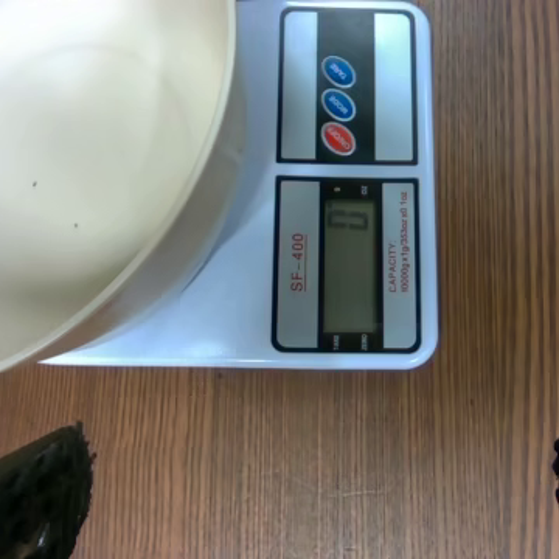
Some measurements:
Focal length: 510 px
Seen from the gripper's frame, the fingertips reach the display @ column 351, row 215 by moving 6mm to the right, 9mm up and 117mm forward.
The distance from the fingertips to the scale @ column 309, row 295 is 101mm.
